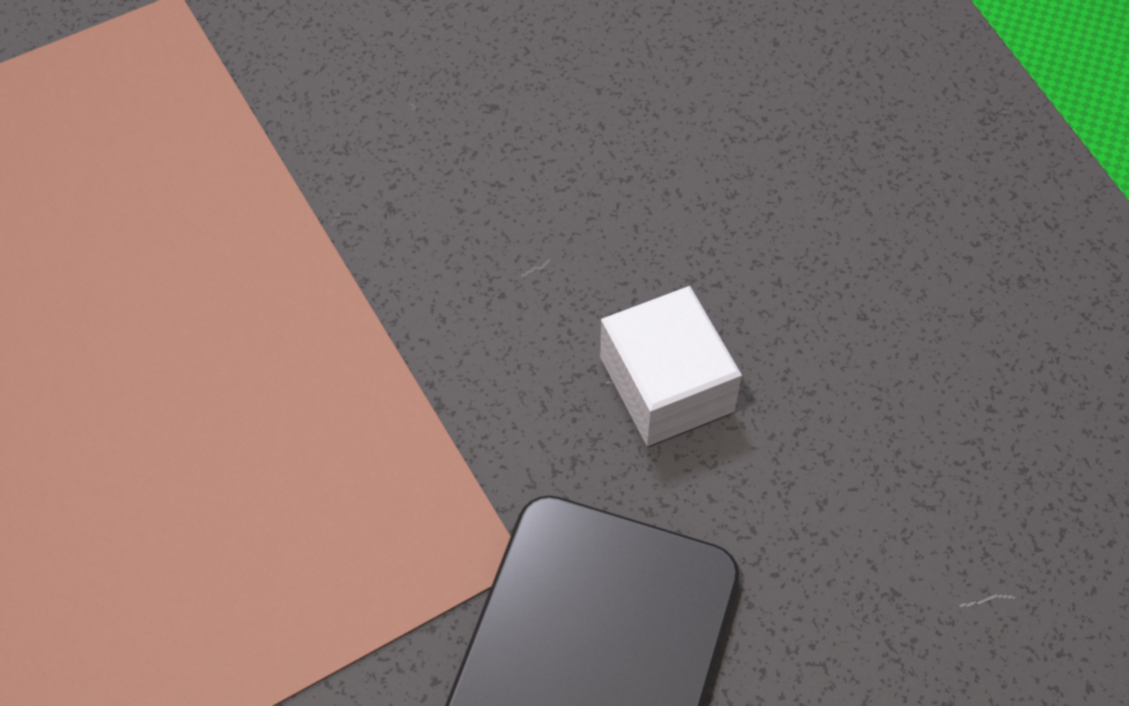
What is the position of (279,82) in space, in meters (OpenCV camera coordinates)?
(-0.109, -0.103, 0.522)

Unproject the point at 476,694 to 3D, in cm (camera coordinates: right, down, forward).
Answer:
(-2.5, 9.7, 39.1)

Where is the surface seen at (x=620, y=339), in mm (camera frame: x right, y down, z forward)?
(18, -4, 430)

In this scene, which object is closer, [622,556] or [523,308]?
[622,556]

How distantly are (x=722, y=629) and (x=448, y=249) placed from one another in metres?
0.167

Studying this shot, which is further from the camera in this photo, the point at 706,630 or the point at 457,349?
the point at 457,349

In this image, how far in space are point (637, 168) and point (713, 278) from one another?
0.055m

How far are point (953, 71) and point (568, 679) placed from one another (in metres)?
0.281

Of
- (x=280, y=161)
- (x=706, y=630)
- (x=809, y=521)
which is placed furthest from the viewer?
(x=280, y=161)

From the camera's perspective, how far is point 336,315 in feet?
1.527

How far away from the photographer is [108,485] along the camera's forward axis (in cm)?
43.3

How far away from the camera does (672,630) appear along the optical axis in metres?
0.400

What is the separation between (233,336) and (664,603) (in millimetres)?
172

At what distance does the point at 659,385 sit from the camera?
422 mm

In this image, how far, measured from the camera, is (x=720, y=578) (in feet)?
1.339

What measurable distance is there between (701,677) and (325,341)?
6.61 inches

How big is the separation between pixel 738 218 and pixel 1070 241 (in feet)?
0.381

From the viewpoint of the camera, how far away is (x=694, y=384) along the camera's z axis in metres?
0.422

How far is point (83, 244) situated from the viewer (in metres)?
0.482

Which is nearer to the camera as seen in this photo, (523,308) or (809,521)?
(809,521)

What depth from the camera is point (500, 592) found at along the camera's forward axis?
0.406 meters

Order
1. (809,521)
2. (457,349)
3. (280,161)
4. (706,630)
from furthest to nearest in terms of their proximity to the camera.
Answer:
(280,161), (457,349), (809,521), (706,630)

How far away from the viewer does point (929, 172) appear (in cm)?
49.7
